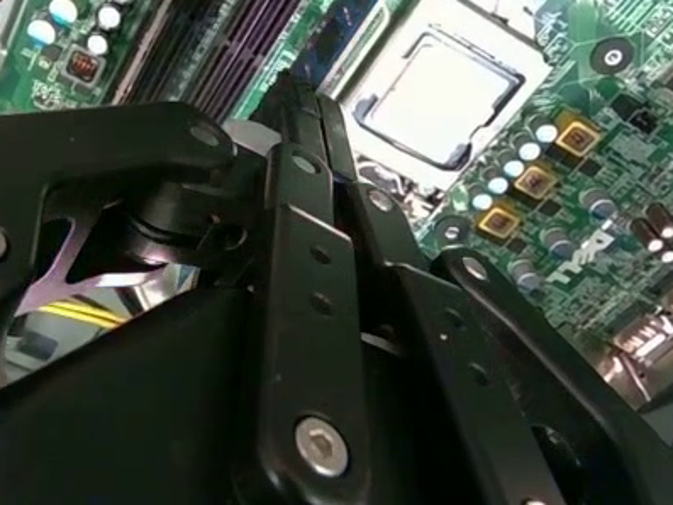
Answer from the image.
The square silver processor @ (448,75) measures 5.5 centimeters across.
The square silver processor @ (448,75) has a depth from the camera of 19.6 centimeters.
